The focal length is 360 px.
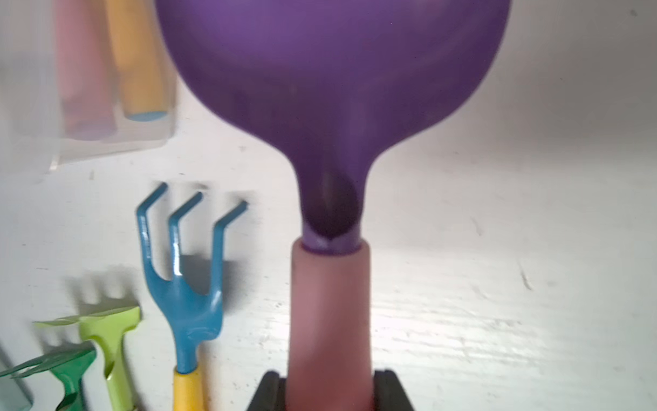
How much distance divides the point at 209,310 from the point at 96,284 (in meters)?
0.130

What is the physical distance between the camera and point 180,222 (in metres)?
0.248

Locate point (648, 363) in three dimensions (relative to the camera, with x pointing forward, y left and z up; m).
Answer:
(0.168, -0.142, -0.065)

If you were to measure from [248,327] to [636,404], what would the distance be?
0.206 m

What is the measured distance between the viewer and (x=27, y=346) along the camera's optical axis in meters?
0.334

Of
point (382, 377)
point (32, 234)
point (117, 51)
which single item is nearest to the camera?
point (382, 377)

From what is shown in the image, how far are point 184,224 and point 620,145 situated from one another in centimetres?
24.4

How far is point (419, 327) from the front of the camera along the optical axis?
202mm

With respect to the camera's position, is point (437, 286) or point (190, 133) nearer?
point (437, 286)

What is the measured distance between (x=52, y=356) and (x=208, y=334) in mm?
187

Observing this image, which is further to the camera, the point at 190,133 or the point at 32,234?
the point at 32,234

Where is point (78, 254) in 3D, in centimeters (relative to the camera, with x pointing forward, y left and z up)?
(29.0, 20.1, -3.6)

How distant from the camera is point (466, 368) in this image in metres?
0.197

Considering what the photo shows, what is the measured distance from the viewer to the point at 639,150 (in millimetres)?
156

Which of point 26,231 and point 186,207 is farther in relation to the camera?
point 26,231

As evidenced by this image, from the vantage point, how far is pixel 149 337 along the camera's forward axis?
0.909 ft

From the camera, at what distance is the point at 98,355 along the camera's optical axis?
30.1 centimetres

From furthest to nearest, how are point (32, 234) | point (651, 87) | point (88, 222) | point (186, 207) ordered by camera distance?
1. point (32, 234)
2. point (88, 222)
3. point (186, 207)
4. point (651, 87)

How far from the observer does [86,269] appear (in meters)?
0.289

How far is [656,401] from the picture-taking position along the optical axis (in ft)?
0.558

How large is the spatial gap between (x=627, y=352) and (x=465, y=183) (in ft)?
0.325

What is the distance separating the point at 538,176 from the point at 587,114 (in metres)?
0.032

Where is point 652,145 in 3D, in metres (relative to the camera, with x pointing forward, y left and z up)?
(0.154, -0.136, 0.024)
